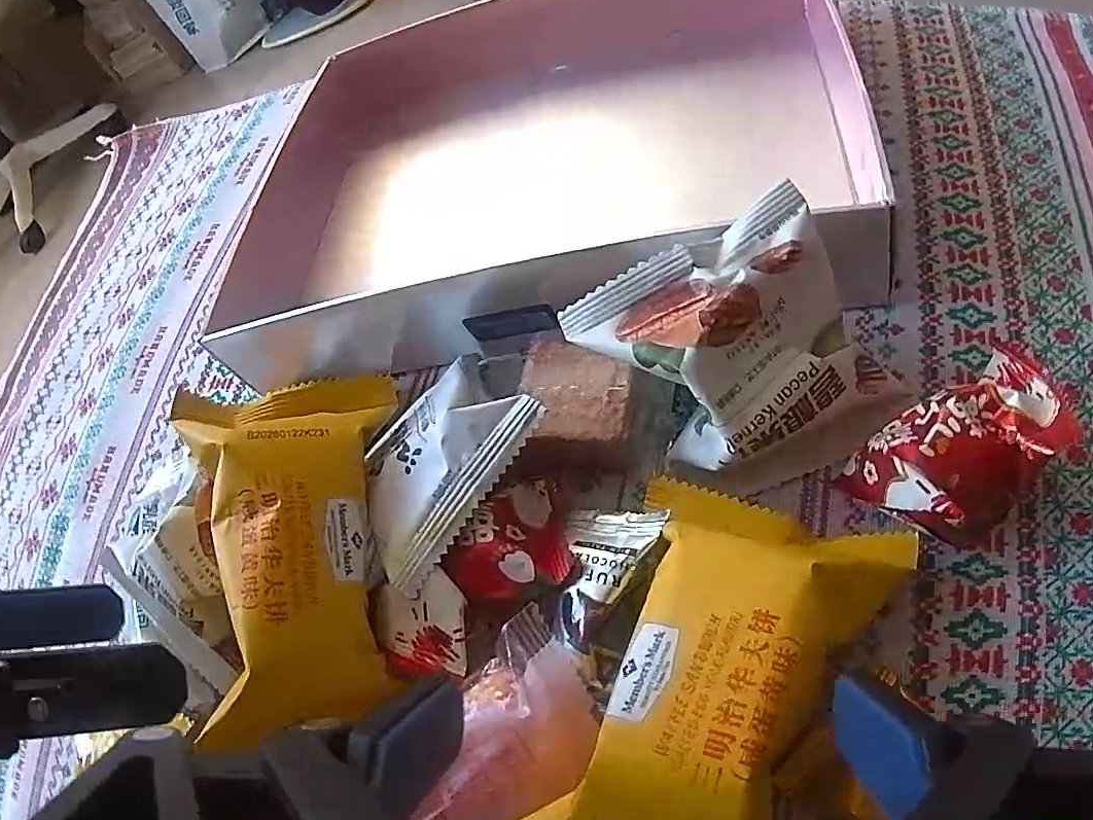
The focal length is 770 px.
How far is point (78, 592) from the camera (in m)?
0.202
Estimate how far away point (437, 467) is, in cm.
20.2
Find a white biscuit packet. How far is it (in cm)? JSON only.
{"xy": [753, 334], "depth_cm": 19.3}
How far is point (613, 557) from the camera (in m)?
0.195
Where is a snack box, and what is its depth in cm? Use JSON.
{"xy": [479, 163], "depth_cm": 32.1}
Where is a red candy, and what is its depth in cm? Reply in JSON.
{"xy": [953, 464], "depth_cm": 18.2}
